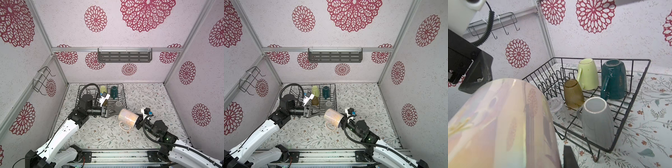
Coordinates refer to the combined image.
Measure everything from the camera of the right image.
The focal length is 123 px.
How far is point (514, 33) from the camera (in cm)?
74.2
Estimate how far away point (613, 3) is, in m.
0.531
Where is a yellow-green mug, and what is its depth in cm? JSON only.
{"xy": [588, 75], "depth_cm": 47.6}
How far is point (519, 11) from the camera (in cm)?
71.9
